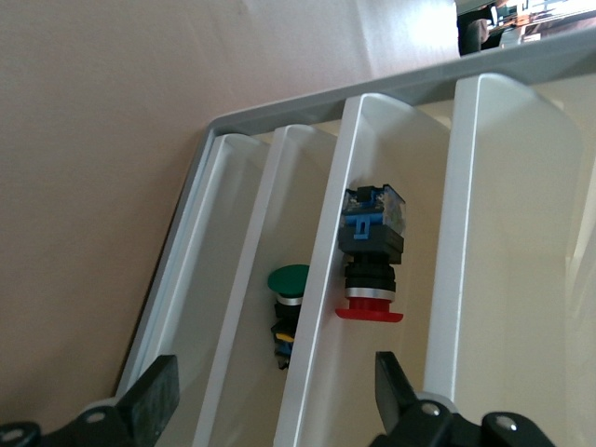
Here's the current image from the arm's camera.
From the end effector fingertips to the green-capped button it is 10 centimeters.
